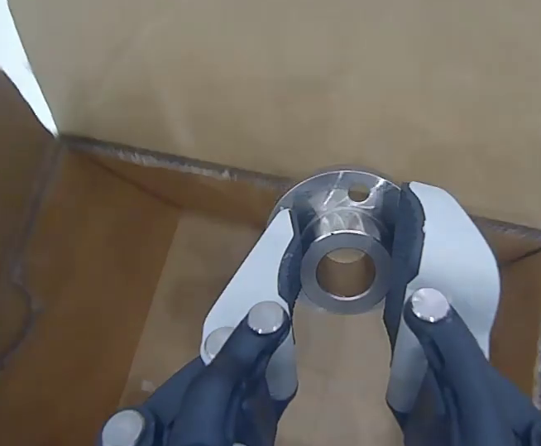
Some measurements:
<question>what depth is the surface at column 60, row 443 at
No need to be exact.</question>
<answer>Estimated at 0.31 metres.</answer>
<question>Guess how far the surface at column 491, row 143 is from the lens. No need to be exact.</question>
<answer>Around 0.15 metres.</answer>
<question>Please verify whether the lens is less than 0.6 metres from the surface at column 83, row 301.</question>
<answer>yes</answer>
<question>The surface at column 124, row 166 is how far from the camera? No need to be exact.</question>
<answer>Roughly 0.27 metres from the viewpoint.</answer>
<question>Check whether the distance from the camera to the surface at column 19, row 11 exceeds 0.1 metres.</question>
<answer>yes</answer>
